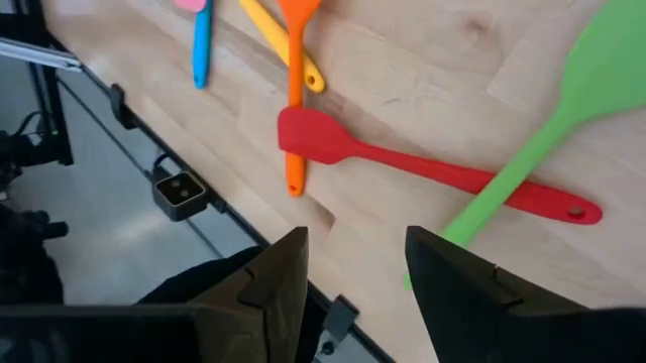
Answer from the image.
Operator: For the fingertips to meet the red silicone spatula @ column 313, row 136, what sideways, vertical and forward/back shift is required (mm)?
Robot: To get to the red silicone spatula @ column 313, row 136: 19 millimeters to the left, 3 millimeters up and 146 millimeters forward.
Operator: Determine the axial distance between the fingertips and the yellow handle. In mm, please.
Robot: About 172 millimeters along the axis.
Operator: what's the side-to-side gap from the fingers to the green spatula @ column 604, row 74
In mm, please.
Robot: Roughly 116 millimeters to the right.
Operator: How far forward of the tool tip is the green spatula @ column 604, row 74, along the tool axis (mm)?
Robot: Something like 60 millimeters.
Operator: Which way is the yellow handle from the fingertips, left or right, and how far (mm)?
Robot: Roughly 48 millimeters to the left for the yellow handle.
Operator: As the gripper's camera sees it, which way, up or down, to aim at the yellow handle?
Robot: The gripper should go up.
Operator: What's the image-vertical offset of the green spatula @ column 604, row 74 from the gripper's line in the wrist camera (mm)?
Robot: It's 51 millimeters up.
